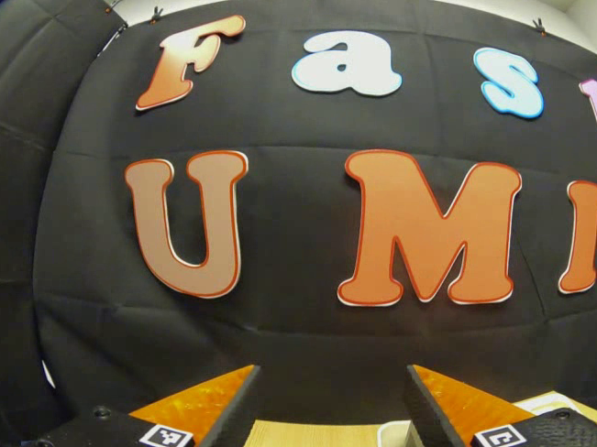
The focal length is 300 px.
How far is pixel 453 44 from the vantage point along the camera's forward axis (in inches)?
21.29

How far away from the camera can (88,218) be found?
1.927 feet

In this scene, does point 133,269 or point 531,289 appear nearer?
point 531,289

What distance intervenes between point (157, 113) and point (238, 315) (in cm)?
57.2

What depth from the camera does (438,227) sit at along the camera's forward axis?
0.511m

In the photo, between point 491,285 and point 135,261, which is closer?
point 491,285

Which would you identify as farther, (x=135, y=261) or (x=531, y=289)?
(x=135, y=261)

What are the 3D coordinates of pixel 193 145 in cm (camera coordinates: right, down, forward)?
(-23.2, -19.5, 59.4)

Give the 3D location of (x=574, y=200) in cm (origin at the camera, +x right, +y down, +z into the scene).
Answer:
(65.0, -7.4, 46.2)

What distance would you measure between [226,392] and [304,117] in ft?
1.881

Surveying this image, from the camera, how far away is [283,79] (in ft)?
1.939

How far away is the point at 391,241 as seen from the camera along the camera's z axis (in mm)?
523

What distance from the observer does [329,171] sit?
55.2 centimetres

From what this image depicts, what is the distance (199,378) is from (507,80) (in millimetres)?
1161

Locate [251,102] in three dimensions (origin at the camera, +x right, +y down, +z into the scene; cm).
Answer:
(-10.9, -30.4, 59.1)

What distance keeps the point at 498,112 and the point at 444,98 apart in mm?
139

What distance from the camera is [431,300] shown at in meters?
0.518

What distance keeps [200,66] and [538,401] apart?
133.3 cm

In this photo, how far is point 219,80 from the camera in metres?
0.606

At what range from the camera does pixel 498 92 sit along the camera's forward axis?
0.516 meters

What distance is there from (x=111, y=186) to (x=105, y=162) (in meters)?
0.076
